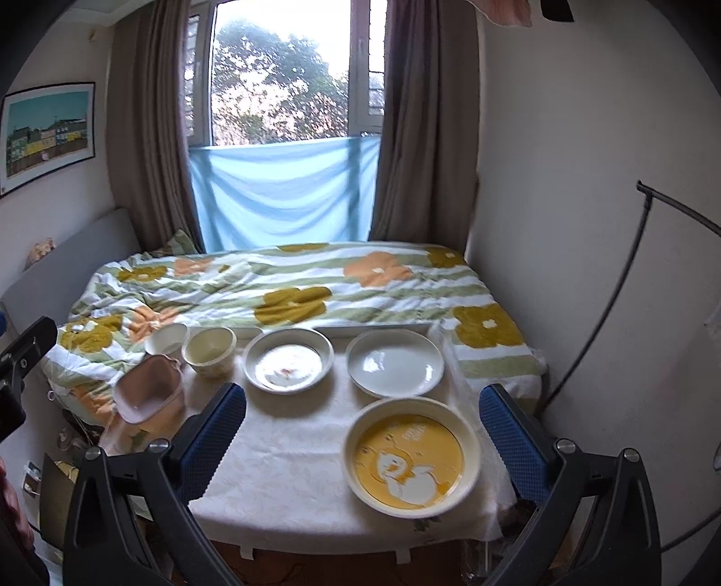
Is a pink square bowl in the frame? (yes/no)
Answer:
Yes
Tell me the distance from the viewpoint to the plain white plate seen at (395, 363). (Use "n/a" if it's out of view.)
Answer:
53.0 cm
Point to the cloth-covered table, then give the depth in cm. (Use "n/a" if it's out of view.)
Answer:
(288, 469), 34.2 cm
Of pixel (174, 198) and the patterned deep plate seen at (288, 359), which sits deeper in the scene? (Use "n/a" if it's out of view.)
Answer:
Pixel (174, 198)
